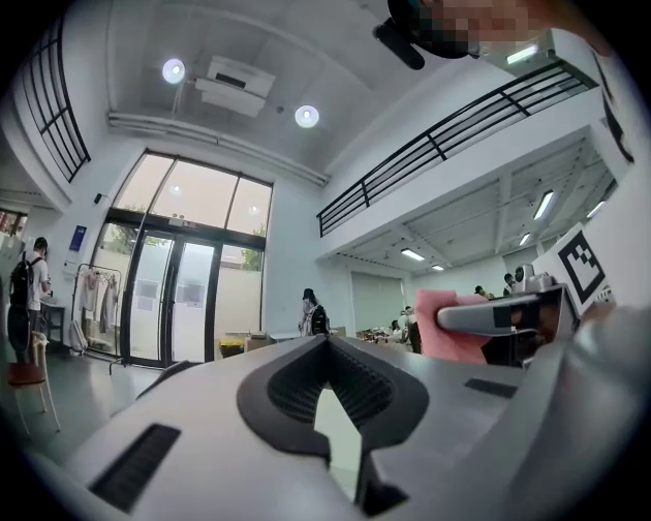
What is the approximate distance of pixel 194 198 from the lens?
268.9cm

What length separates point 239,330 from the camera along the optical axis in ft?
8.720

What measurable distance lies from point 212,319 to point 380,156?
4.704 metres

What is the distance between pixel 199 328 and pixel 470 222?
5.897 metres

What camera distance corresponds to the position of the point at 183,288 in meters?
2.228

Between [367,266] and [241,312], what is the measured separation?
388.0cm

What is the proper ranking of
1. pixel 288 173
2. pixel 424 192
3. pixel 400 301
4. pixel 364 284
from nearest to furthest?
1. pixel 424 192
2. pixel 288 173
3. pixel 364 284
4. pixel 400 301

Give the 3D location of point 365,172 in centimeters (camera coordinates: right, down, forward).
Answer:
(90.4, -201.9, 323.5)

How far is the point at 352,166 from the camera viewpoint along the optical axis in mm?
3604

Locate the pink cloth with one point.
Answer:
(447, 345)

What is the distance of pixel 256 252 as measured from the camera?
331.3 cm

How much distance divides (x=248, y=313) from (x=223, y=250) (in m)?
1.381

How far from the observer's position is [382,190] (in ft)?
8.979

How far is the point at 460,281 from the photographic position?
17.416 feet

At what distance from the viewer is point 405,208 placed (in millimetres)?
2204

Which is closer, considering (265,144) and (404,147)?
(404,147)

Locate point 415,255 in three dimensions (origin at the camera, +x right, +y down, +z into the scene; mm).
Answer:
(2350, -122, 3736)

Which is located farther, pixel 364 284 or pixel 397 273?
pixel 397 273
